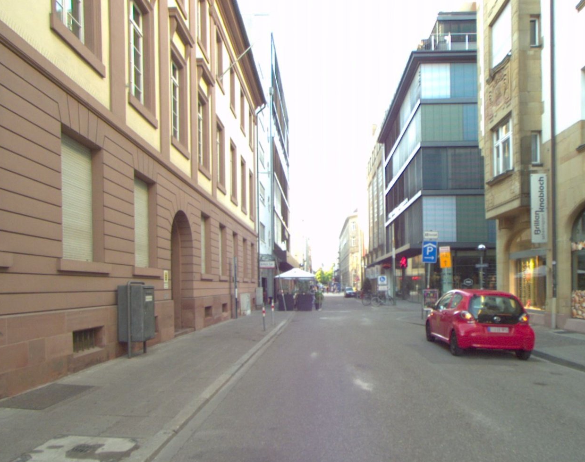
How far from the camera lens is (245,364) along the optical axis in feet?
28.9

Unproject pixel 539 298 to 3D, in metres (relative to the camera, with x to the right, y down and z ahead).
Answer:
(8.81, 2.40, 14.56)

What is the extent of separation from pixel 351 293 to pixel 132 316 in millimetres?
49692

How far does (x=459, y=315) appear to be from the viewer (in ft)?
28.7

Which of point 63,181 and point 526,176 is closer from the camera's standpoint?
point 63,181

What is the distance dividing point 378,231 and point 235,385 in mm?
47523

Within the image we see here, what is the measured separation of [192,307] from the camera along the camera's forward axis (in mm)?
13825

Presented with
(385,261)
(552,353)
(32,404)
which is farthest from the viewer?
(385,261)

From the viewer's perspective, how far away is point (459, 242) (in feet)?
93.9

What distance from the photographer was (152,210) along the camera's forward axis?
1110 centimetres

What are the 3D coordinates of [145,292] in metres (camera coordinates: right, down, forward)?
(-2.93, 1.29, 8.77)

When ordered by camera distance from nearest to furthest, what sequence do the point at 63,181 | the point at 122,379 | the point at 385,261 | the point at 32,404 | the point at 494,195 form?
1. the point at 32,404
2. the point at 122,379
3. the point at 63,181
4. the point at 494,195
5. the point at 385,261

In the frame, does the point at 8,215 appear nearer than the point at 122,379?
Yes

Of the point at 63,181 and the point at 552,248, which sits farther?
the point at 552,248

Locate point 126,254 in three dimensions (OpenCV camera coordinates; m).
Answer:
(-3.48, 0.55, 9.37)

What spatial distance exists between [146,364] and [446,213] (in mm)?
24678

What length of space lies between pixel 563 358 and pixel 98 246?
379 inches

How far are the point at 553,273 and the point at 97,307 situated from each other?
41.5ft

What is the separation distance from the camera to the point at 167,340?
443 inches

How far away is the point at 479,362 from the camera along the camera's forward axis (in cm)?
872

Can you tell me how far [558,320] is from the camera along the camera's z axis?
40.2 ft

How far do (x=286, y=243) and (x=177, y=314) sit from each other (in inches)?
1398

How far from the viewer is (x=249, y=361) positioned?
9.24 m
